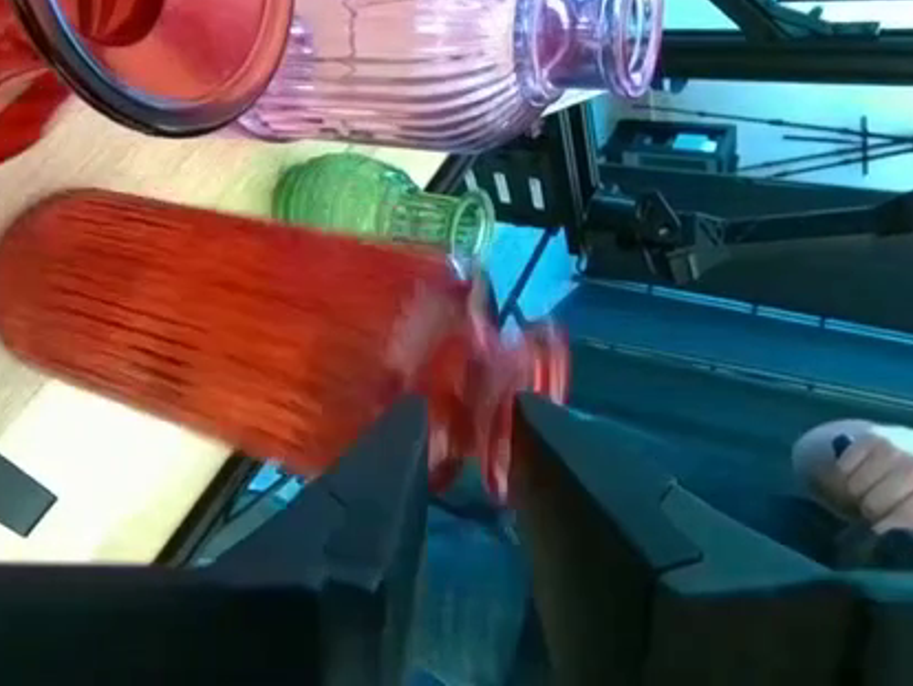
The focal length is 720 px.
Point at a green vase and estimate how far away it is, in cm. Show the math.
Position in the image: (345, 193)
Edges: (280, 180), (492, 222)
Size in the image = sqrt((492 - 280)**2 + (222 - 180)**2) = 216 px
Physical size ~ 14.0 cm
Depth = focal length * physical size / size in the image = 720 * 14.0 / 216 = 46.7 cm
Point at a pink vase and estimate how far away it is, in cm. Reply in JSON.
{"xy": [453, 25], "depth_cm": 16.9}
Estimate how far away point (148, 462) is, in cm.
41.9
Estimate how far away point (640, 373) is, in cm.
280.0
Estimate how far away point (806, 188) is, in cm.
334.4
